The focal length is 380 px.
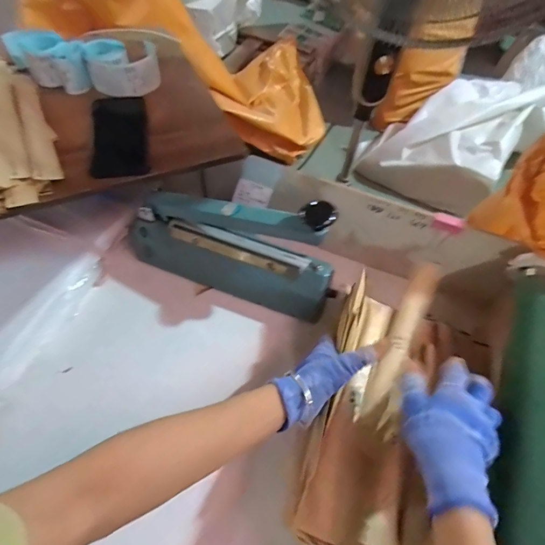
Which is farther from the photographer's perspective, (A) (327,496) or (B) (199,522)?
(B) (199,522)

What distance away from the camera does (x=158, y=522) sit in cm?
42.5

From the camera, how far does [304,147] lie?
1.482 meters

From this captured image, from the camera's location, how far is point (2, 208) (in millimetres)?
463

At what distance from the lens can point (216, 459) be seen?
347mm

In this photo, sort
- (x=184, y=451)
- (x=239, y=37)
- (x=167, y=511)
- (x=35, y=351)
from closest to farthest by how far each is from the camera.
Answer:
(x=184, y=451)
(x=167, y=511)
(x=35, y=351)
(x=239, y=37)

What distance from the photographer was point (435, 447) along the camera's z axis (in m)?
0.303

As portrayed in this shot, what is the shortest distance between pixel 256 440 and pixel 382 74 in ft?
2.009

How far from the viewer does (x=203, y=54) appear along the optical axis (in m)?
1.400

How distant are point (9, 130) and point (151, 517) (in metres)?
0.516

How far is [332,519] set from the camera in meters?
0.359

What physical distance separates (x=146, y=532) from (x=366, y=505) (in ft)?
0.801

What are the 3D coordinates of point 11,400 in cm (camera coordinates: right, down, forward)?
(-33.8, 16.6, 49.3)

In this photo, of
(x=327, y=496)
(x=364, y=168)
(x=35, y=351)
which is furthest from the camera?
(x=364, y=168)

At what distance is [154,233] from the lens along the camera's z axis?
0.571 m

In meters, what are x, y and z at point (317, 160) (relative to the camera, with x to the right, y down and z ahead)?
(0.177, -0.442, 1.498)

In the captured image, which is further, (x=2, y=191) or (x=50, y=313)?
(x=50, y=313)

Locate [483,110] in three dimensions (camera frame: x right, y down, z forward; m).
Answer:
(0.769, -0.591, 1.384)

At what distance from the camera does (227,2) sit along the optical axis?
1600mm

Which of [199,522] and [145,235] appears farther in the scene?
[145,235]

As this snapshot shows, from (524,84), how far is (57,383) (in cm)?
188.6

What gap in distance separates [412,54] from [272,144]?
2.120ft

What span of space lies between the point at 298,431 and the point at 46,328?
0.369m
